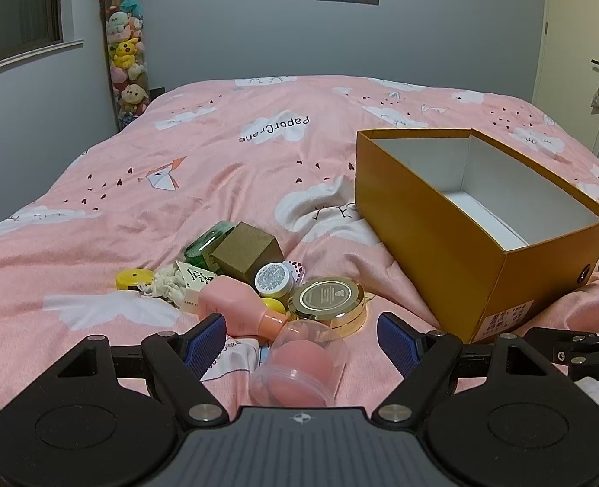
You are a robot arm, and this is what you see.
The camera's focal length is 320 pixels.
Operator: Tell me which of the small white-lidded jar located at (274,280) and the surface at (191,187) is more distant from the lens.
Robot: the surface at (191,187)
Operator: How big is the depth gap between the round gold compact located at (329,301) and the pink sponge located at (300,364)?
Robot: 3.4 inches
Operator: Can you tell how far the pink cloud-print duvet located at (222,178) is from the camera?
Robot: 21.5 inches
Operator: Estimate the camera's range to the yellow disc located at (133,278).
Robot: 13.4 inches
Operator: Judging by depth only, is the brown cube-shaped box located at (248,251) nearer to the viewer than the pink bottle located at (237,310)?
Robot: no
